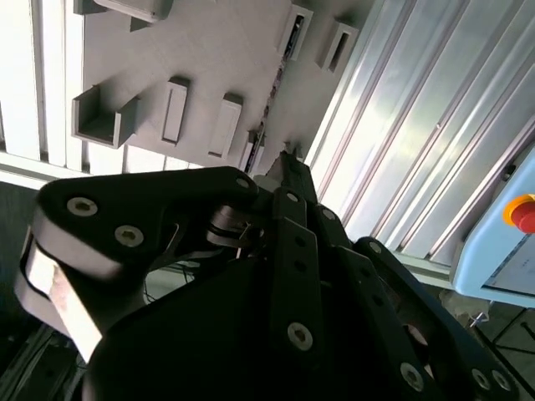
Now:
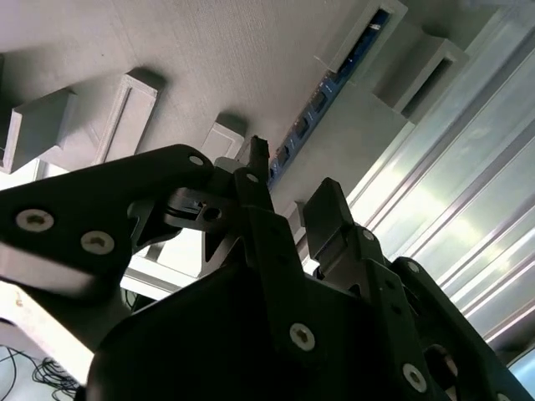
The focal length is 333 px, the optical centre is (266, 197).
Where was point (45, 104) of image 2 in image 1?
[128, 107]
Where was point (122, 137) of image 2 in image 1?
[170, 121]
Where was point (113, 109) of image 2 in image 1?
[163, 103]
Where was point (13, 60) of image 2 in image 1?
[104, 86]
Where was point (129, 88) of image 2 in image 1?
[170, 90]
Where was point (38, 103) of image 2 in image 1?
[123, 109]
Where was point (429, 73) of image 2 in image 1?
[337, 44]
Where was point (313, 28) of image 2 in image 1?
[268, 32]
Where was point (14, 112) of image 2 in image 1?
[117, 113]
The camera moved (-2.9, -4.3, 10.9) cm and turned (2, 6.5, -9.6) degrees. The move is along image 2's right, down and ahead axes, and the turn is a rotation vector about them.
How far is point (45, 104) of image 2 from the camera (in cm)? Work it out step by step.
Same point in image 1: (128, 107)
Lens distortion: small
Without the rotation = (128, 107) rotated by (-2, -6.5, 9.6) degrees = (100, 89)
Shift in x = 100 − 45 = 55 px
Pixels from centre = 100 − 266 = -166 px
Depth = (focal length × move right − pixels from centre × move ahead) ÷ shift = (333 × (-2.9) − (-166) × 10.9) ÷ 55 = (-965.7 − (-1809.4)) ÷ 55 = 843.7 ÷ 55 = 15.3 cm
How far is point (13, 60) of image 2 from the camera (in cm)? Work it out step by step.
Same point in image 1: (104, 86)
Lens distortion: small
Without the rotation = (104, 86) rotated by (-2, -6.5, 9.6) degrees = (79, 63)
Shift in x = 79 − 13 = 66 px
Pixels from centre = 79 − 266 = -187 px
Depth = (focal length × move right − pixels from centre × move ahead) ÷ shift = (333 × (-2.9) − (-187) × 10.9) ÷ 66 = (-965.7 − (-2038.3)) ÷ 66 = 1072.6 ÷ 66 = 16.3 cm
